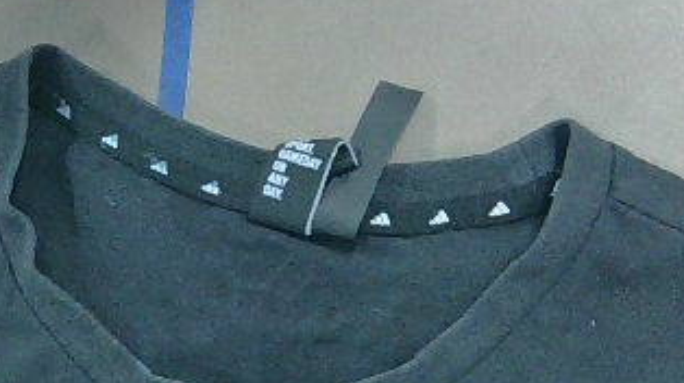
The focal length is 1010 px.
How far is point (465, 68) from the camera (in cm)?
33.8
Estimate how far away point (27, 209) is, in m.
0.357
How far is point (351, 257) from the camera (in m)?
0.334
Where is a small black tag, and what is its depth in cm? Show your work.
Position in the image: (301, 166)
Endpoints: (271, 224), (328, 139)
Size in the image = √((328 − 271)² + (224 − 139)²) = 102 px
Physical size ≈ 3.4 cm
Depth = focal length × physical size ÷ size in the image = 1010 × 3.4 ÷ 102 = 33.7 cm
